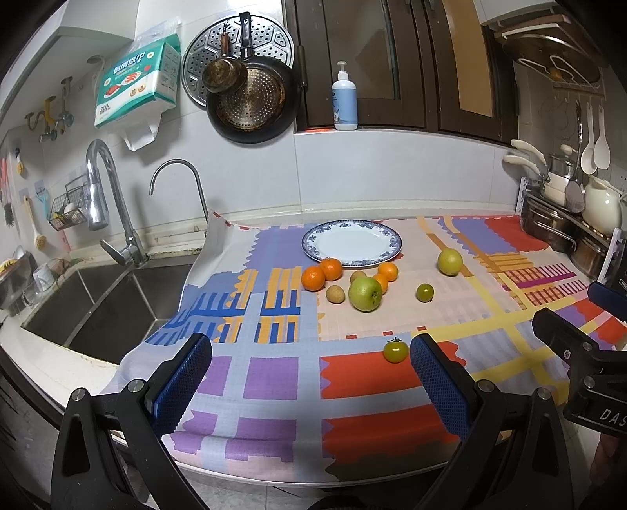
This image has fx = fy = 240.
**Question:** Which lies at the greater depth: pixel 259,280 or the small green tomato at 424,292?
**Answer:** Pixel 259,280.

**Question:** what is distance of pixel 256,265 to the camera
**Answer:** It's roughly 488 mm from the lens.

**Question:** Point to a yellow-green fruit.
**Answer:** 450,262

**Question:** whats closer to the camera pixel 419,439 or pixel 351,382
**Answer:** Looks like pixel 419,439.

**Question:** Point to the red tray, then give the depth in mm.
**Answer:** I don't see any red tray in this image.

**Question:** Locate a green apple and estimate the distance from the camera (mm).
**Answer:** 365,293, 323 mm

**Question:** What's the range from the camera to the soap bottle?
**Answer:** Approximately 472 mm.

